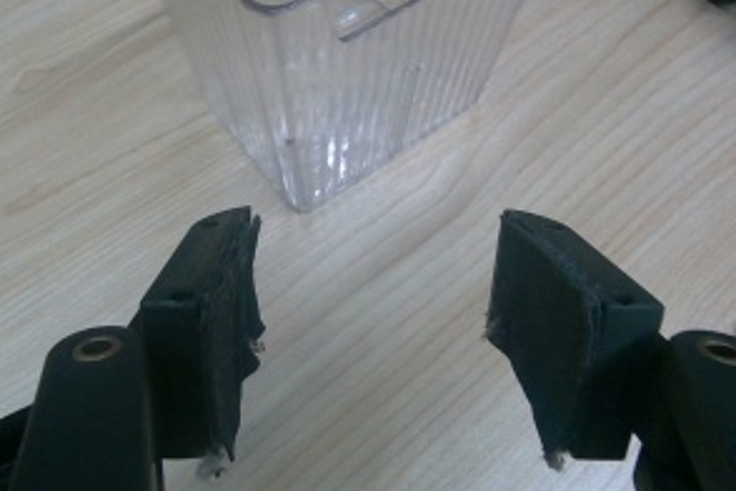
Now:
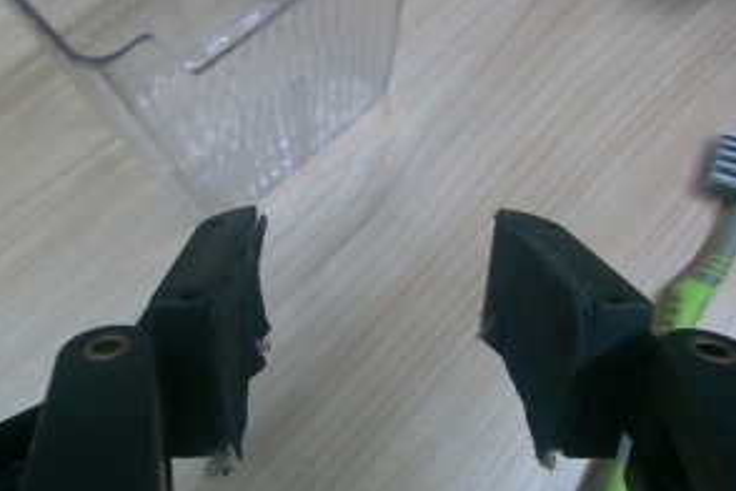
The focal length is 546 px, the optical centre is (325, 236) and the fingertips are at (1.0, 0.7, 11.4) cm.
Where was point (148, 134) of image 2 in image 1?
[284, 96]
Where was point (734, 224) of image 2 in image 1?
out of view
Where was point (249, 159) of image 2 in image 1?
[350, 143]
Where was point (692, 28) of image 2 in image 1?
out of view
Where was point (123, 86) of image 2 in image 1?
[284, 39]
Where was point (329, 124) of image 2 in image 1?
[424, 122]
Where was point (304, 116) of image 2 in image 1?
[407, 110]
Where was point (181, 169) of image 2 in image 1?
[296, 140]
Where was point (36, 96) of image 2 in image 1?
[135, 64]
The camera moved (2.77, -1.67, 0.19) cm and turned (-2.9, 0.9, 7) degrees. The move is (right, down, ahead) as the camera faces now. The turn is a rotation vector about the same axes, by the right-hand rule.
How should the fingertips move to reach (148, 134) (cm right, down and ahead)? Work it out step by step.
Same point in image 1: (284, 96)
Lens distortion: small
With the camera's turn undone = (284, 96) rotated by (2.9, -0.9, -7) degrees = (256, 73)
Parallax in x = 256 − 148 = 108 px
Pixels from centre = 256 − 325 = -69 px
Depth = (focal length × move right − pixels from centre × move ahead) ÷ parallax = (546 × 2.77 − (-69) × 0.19) ÷ 108 = (1512.42 − (-13.11)) ÷ 108 = 1525.53 ÷ 108 = 14.1 cm
Right of the camera = (x − centre x) × depth ÷ focal length = (148 − 325) × 14.1 ÷ 546 = -4.6 cm
Down from the camera = (y − centre y) × depth ÷ focal length = (134 − 236) × 14.1 ÷ 546 = -2.6 cm
Offset = (right, down, depth) − fingertips = (-4.6, -2.6, 14.1) − (1.0, 0.7, 11.4) = (-5.6, -3.3, 2.7) cm
If I closed now, would that point be between the fingertips? no
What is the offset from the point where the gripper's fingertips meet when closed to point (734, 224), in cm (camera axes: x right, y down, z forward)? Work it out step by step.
Same point in image 1: out of view, so can't triangulate
Estimated depth ≈ 19.6 cm
Right of the camera ≈ 14.9 cm
Down from the camera ≈ -0.4 cm
Offset = (right, down, depth) − fingertips = (14.9, -0.4, 19.6) − (1.0, 0.7, 11.4) = (13.9, -1.1, 8.2) cm
If I closed now, would that point be between the fingertips? no
